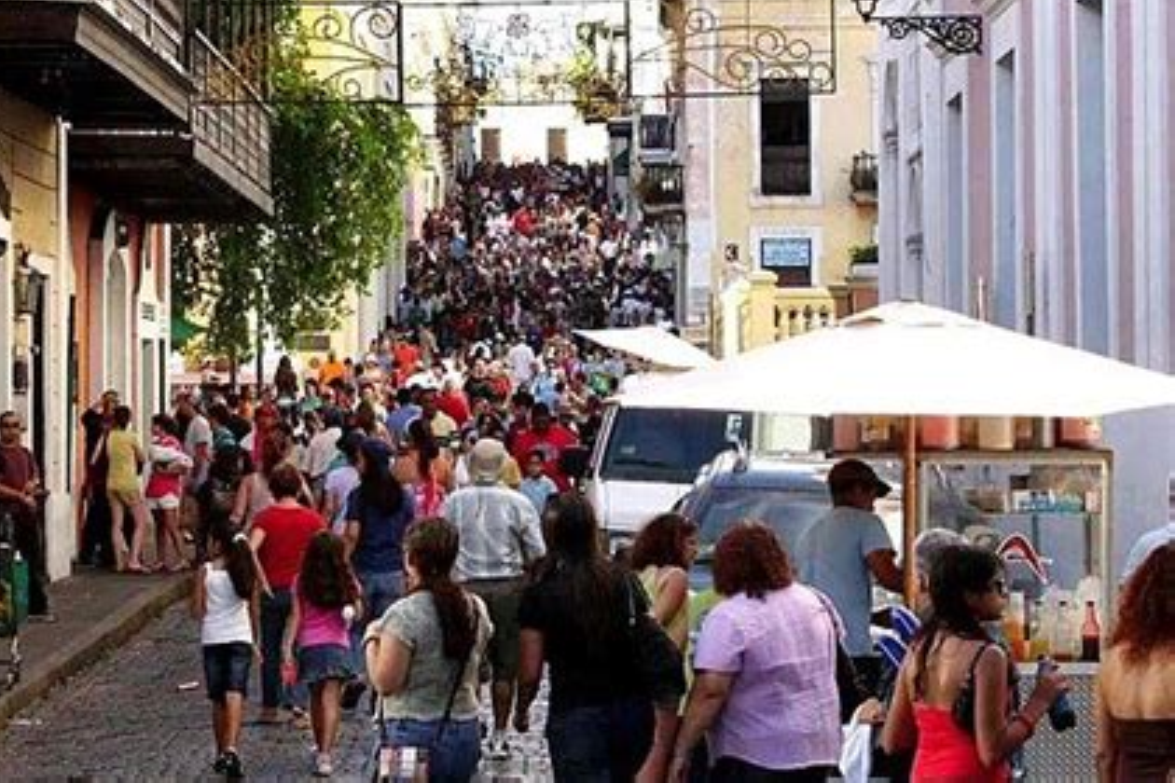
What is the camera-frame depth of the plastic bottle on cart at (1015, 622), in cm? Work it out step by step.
Opposite edges: (1012, 591), (1017, 661)
Real size parallel to the image plane ≈ 26.7 cm
Apparent size = √((1017 - 1012)² + (661 - 591)²) = 70 px
Focal length ≈ 3120 px
Distance = focal length · real size / apparent size = 3120 · 26.7 / 70 = 1190.1 cm
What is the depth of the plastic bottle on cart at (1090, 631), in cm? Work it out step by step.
Opposite edges: (1090, 600), (1090, 661)
Real size parallel to the image plane ≈ 23.6 cm
Apparent size = 661 - 600 = 61 px
Distance = focal length · real size / apparent size = 3120 · 23.6 / 61 = 1207.1 cm
